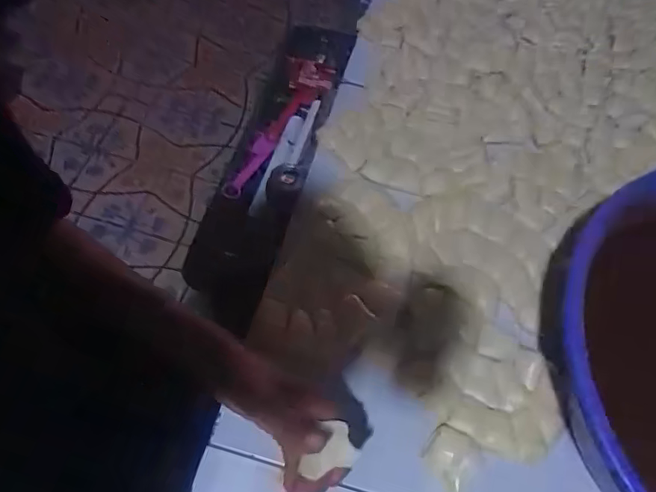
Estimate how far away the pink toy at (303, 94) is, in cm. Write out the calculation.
Opposite edges: (307, 59), (237, 197)
Real span ≈ 27.1 cm
Span in pixels = √((307 − 237)² + (197 − 59)²) = 155 px
Focal length ≈ 540 px
Depth = focal length × real span ÷ span in pixels = 540 × 27.1 ÷ 155 = 94.4 cm
